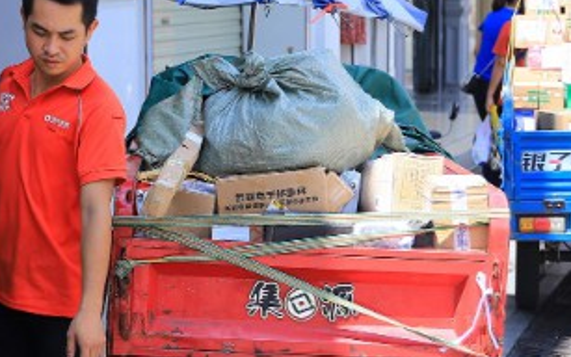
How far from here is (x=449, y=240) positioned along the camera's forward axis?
5774 millimetres

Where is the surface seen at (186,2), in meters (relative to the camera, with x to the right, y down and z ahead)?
(-0.44, -0.78, 7.21)

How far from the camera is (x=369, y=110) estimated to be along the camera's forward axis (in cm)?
645

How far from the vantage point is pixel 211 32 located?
13393 mm

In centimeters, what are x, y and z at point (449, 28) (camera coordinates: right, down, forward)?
(225, -206, 2250)

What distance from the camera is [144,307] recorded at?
18.5 feet

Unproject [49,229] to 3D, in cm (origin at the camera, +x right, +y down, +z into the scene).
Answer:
(-73, 16, 500)

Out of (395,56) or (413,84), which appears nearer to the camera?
(395,56)

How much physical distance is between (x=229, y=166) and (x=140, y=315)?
32.9 inches

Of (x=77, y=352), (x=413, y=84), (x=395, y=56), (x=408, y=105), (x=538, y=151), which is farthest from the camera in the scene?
(x=413, y=84)

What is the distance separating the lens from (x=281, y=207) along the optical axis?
19.5 ft

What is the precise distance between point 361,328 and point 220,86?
52.9 inches

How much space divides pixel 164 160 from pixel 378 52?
11415 mm

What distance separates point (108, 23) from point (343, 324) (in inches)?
194

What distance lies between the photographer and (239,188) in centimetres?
595

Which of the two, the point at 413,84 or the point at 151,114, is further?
the point at 413,84

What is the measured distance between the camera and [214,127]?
6.25m

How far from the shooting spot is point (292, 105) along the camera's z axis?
6190 mm

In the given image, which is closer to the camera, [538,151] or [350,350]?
[350,350]

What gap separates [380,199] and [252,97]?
65cm

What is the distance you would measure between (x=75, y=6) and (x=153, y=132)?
147cm

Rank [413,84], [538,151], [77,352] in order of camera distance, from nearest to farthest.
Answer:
[77,352], [538,151], [413,84]

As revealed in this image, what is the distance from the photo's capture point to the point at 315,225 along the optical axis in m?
5.75
